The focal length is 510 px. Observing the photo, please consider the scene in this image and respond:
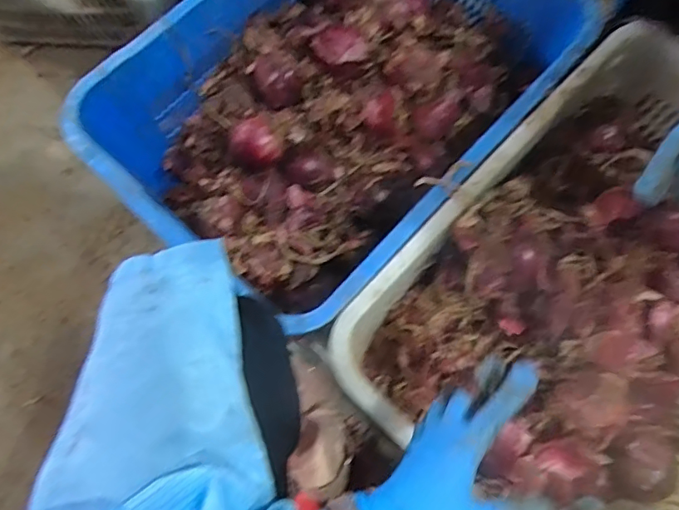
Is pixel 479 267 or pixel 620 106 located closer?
pixel 479 267

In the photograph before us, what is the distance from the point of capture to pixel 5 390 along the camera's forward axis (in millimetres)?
801

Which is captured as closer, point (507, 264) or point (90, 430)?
point (90, 430)

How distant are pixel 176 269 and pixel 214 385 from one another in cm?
10.1

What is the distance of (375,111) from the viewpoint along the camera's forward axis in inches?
25.97

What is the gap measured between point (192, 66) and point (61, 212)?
37.2 cm

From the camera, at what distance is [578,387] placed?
61.3 centimetres

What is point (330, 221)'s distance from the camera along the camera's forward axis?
72.8 cm

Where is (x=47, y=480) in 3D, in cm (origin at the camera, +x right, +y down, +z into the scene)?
(-23.2, 17.9, 40.8)

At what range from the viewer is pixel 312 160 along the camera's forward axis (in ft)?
2.356

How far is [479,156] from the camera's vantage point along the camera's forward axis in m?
0.607

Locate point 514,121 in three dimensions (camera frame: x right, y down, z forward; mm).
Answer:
(211, -160, 620)

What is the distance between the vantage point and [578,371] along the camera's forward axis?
0.642 metres

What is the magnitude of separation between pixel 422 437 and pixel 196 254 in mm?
242

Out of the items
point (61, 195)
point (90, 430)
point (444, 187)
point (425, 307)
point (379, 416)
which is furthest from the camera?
point (61, 195)

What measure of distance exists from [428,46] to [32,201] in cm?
68.8

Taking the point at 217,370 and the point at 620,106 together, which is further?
the point at 620,106

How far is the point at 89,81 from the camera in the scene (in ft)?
2.084

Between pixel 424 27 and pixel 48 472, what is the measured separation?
2.290 feet

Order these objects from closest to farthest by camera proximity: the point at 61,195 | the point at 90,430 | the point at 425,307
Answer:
1. the point at 90,430
2. the point at 425,307
3. the point at 61,195

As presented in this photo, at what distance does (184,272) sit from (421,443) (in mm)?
240

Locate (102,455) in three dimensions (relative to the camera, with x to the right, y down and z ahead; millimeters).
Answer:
(-181, 153, 392)

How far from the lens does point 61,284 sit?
2.827 ft
